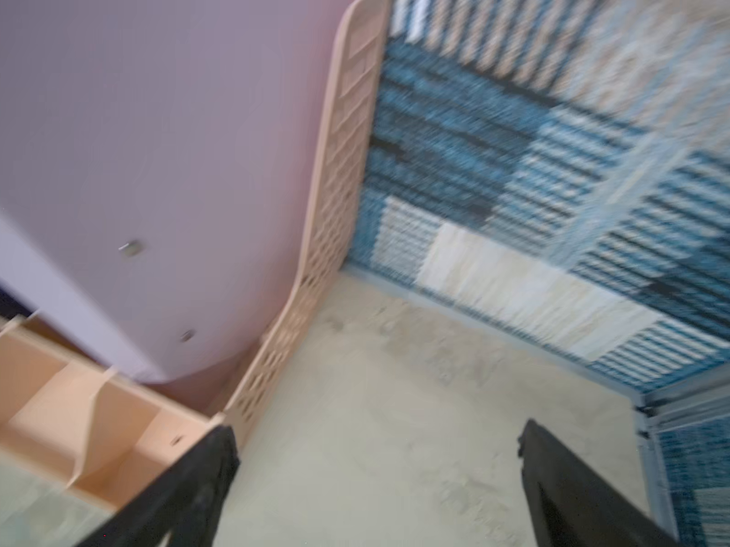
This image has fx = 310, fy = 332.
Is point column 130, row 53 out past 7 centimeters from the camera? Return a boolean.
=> true
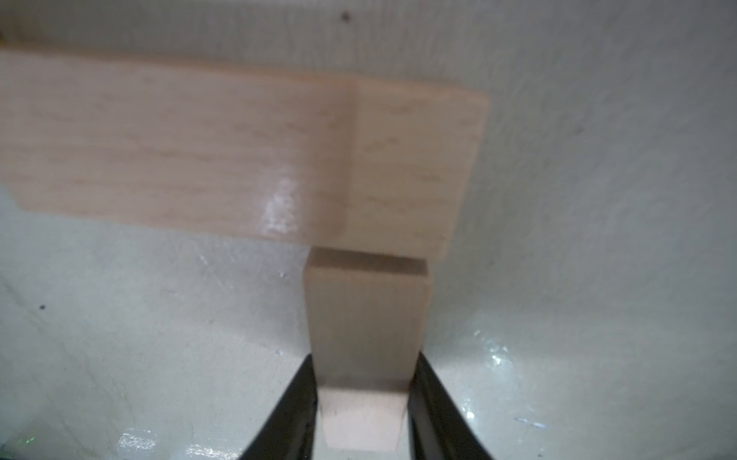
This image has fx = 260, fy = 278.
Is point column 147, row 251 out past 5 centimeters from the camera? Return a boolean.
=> true
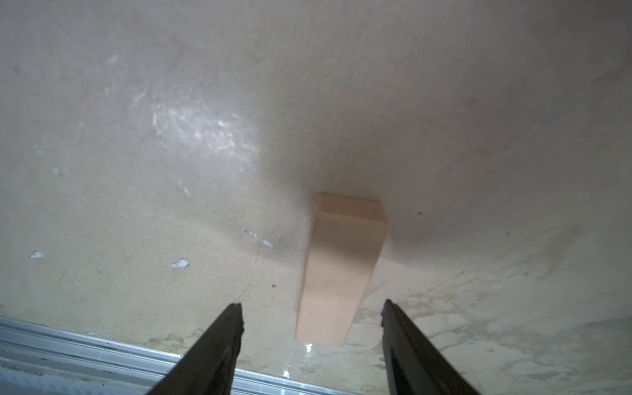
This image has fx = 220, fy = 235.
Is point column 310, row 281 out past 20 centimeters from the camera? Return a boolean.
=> false
